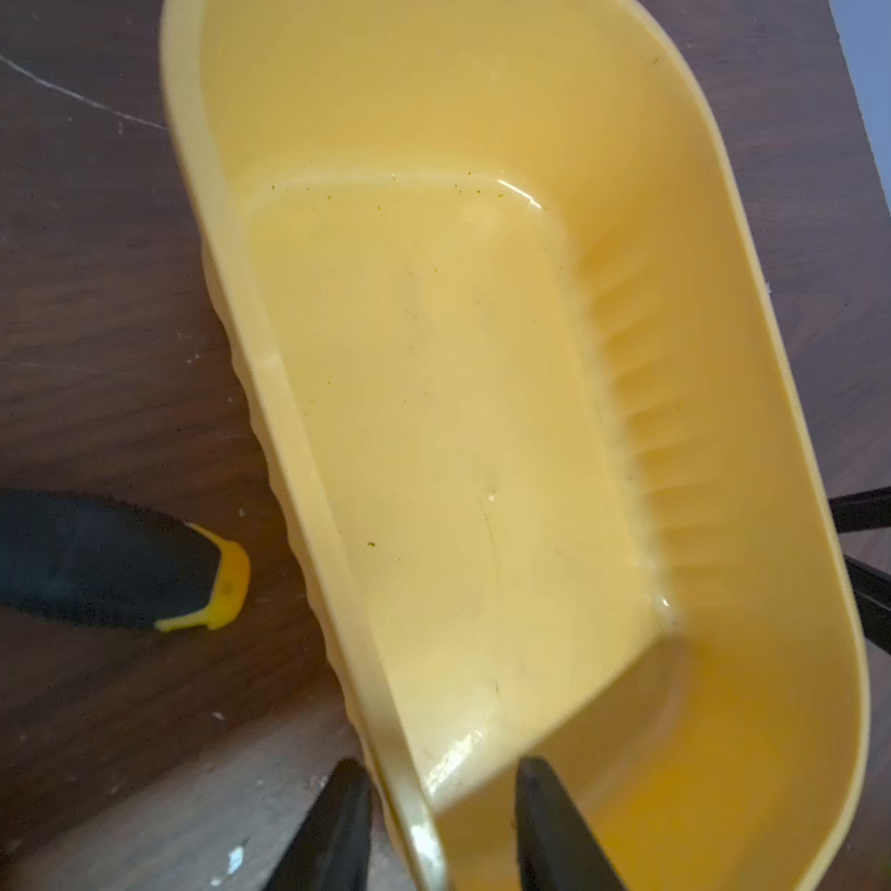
gap fingertips the black-and-yellow screwdriver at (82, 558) (cm): 8.0
